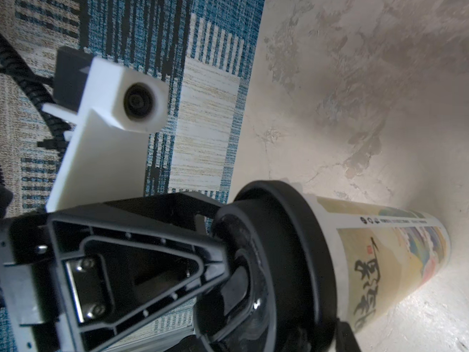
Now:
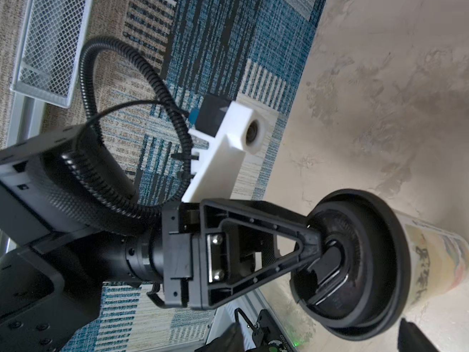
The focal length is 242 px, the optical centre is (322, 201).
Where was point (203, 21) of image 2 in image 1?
out of view
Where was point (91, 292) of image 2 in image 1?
moved
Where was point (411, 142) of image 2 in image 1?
[379, 105]
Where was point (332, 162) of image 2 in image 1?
[297, 135]
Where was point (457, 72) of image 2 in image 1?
[432, 8]
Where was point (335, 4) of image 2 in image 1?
out of view
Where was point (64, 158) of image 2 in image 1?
moved
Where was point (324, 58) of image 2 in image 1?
[281, 5]
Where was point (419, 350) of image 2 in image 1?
on the gripper
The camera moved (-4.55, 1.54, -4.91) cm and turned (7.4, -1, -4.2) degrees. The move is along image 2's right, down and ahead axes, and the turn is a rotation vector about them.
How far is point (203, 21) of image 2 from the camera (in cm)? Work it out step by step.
Same point in image 1: out of view, so can't triangulate
Depth by eye ≈ 46.5 cm
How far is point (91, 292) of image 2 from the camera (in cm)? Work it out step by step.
Same point in image 1: it moved, so can't triangulate
Depth by eye ≈ 19.0 cm
